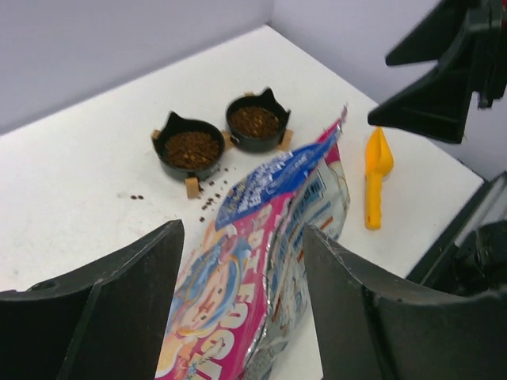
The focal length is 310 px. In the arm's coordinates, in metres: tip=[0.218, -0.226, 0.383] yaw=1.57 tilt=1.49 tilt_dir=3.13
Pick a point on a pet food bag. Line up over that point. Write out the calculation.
Pet food bag: at (240, 300)
Where the gripper would land: (228, 296)
Offset right in the image ≈ 0.008 m
Offset up in the image ≈ -0.006 m
Image right, in the arm's axes = (cos(yaw), sin(yaw)) = (cos(1.57), sin(1.57)) = (0.001, 1.000)
Image up, in the arm's axes = (-sin(yaw), cos(yaw)) = (-1.000, 0.001)
Move = offset right * image right + offset up * image up = 0.008 * (0.001, 1.000) + (-0.006) * (-1.000, 0.001) = (0.006, 0.008) m
Target = tip + move = (0.218, -0.226) + (0.006, 0.008) = (0.224, -0.218) m
Distance to move = sqrt(0.006^2 + 0.008^2) = 0.010 m
Lined up already (within 0.02 m)? 0.010 < 0.02, so yes
